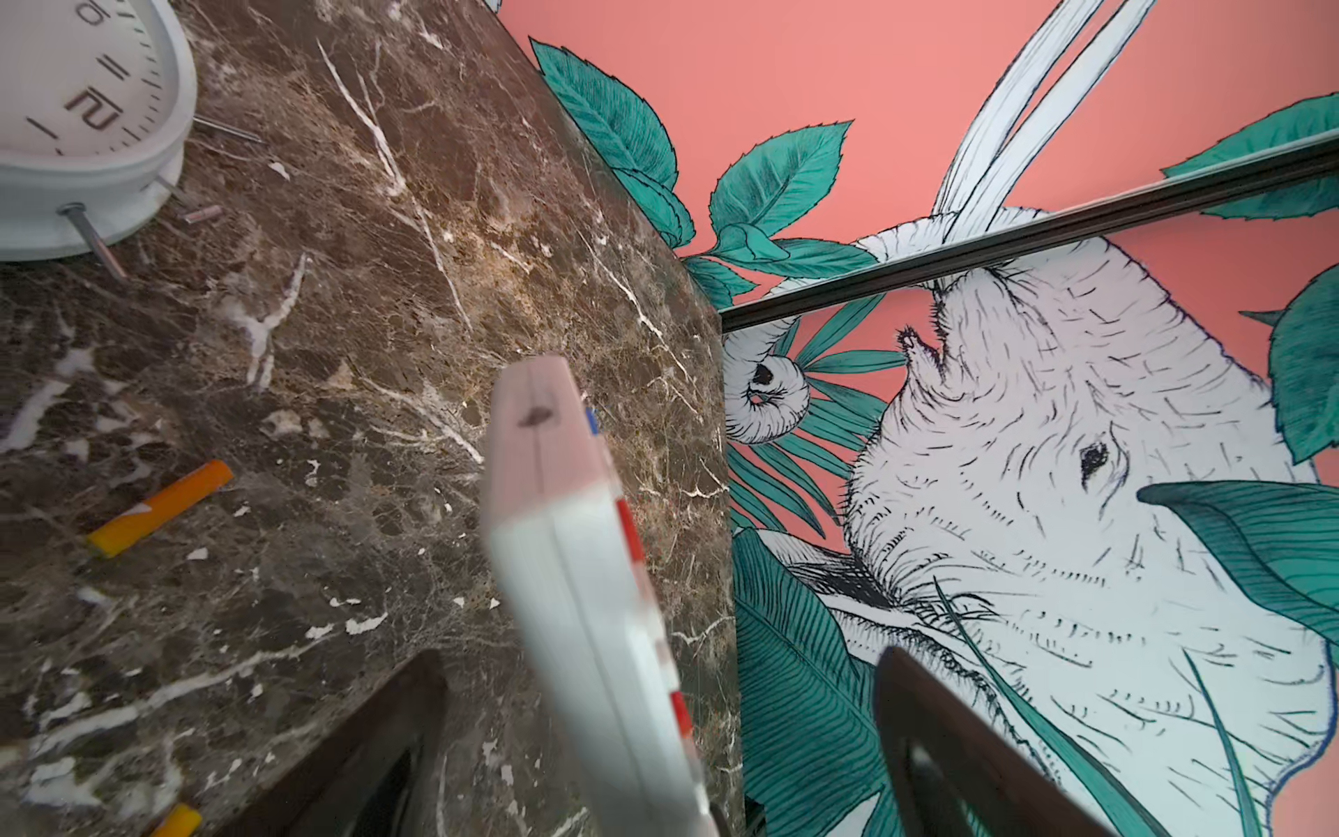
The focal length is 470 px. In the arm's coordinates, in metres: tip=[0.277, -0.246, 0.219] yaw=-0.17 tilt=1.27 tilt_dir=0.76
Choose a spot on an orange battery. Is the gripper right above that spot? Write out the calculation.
Orange battery: at (123, 530)
Where the gripper would land: (175, 650)
Gap right in the image ≈ -0.029 m
Gap up in the image ≈ 0.038 m
Image right, in the arm's axes = (cos(yaw), sin(yaw)) = (cos(-0.17), sin(-0.17)) = (0.986, -0.169)
Image up, in the arm's axes = (-sin(yaw), cos(yaw)) = (0.169, 0.986)
Move = gap right × image right + gap up × image up = -0.029 × (0.986, -0.169) + 0.038 × (0.169, 0.986) = (-0.022, 0.042) m
Target = tip + move = (0.277, -0.246) + (-0.022, 0.042) = (0.255, -0.204) m
Distance to move = √((-0.022)² + 0.042²) = 0.047 m
Lined up (within 0.02 m)? 0.047 ≥ 0.02, so no
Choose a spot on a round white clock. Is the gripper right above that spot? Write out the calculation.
Round white clock: at (132, 94)
Where the gripper would land: (175, 650)
Gap right in the image ≈ -0.079 m
Gap up in the image ≈ 0.165 m
Image right, in the arm's axes = (cos(yaw), sin(yaw)) = (cos(-0.17), sin(-0.17)) = (0.986, -0.169)
Image up, in the arm's axes = (-sin(yaw), cos(yaw)) = (0.169, 0.986)
Move = gap right × image right + gap up × image up = -0.079 × (0.986, -0.169) + 0.165 × (0.169, 0.986) = (-0.050, 0.176) m
Target = tip + move = (0.277, -0.246) + (-0.050, 0.176) = (0.227, -0.070) m
Distance to move = √((-0.050)² + 0.176²) = 0.183 m
Lined up (within 0.02 m)? 0.183 ≥ 0.02, so no
